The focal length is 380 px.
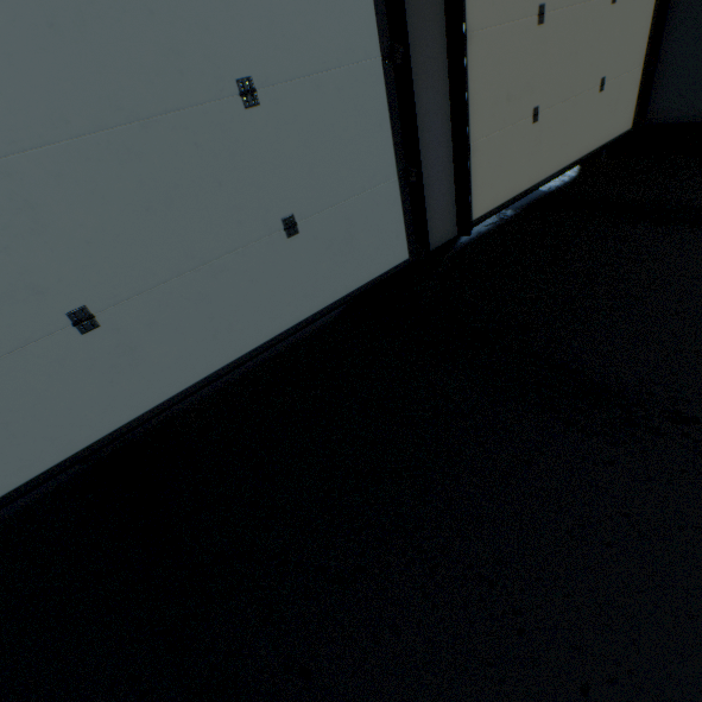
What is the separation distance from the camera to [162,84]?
1.26m

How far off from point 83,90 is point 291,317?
3.64 feet

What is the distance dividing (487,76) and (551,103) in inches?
30.0

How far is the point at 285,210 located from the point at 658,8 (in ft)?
12.1

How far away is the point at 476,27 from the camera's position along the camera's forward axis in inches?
77.3

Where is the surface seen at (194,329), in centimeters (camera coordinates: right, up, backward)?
(-67, 10, -163)

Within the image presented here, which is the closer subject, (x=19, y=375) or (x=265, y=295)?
(x=19, y=375)

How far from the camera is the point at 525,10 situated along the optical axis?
2125mm

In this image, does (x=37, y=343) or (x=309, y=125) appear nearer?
(x=37, y=343)

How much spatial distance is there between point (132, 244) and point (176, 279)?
0.20 meters

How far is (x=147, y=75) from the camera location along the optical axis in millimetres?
1230

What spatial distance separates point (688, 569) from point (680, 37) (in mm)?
4345

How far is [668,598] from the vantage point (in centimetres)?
80

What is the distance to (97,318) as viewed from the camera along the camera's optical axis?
1.40 meters

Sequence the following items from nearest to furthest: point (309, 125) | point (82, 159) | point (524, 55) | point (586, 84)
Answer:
point (82, 159)
point (309, 125)
point (524, 55)
point (586, 84)

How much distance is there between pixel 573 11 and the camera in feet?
7.79

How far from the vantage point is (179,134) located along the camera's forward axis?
134cm

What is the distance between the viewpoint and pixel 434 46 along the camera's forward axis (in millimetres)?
1877

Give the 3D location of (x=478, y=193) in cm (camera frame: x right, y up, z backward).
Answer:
(82, 103, -245)

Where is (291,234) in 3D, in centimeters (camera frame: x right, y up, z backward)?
(-27, 54, -175)

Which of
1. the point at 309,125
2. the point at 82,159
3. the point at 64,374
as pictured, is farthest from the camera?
the point at 309,125

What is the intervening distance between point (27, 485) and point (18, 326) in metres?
0.64

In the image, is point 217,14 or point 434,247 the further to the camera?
point 434,247
